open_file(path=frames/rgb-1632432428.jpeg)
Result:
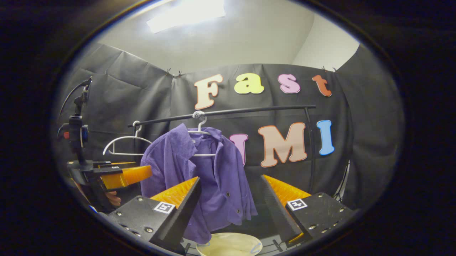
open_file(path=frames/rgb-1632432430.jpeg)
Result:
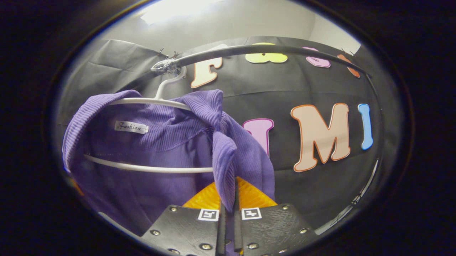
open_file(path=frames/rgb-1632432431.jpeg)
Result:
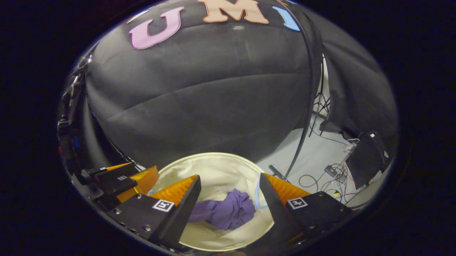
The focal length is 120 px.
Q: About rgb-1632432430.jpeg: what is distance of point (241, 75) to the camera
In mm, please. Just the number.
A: 501
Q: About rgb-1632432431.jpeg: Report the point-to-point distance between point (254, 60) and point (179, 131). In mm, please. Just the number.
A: 528
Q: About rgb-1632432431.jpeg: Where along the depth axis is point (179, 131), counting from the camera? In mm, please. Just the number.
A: 527
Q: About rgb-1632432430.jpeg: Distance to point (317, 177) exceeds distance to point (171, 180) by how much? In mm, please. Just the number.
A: 223
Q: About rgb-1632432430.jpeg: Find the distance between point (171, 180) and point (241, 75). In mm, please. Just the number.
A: 557
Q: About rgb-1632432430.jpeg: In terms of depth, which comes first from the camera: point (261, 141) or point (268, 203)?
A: point (268, 203)
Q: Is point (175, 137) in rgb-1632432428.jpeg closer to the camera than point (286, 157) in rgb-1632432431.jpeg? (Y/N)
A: Y
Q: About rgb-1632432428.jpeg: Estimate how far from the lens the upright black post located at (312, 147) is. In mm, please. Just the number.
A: 364
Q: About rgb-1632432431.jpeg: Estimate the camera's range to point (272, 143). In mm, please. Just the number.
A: 816
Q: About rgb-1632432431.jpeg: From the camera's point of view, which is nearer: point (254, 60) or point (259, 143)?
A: point (254, 60)
